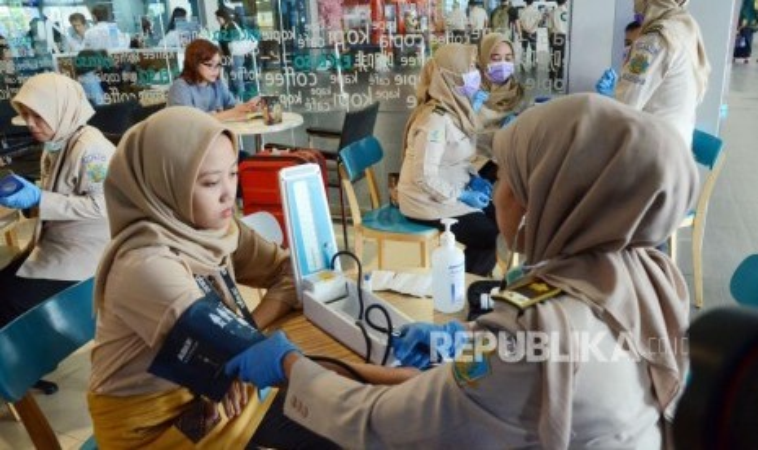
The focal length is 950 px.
> How far from the khaki uniform shirt @ <167, 305> is the paper document @ <403, 282>?
Around 58 centimetres.
> How much distance separates the camera from the khaki uniform shirt @ <167, 305>?
183 centimetres, roughly.
> Looking at this photo, what's the depth of the hand sanitizer pump bottle @ <449, 273>?
I'd say 205 centimetres.
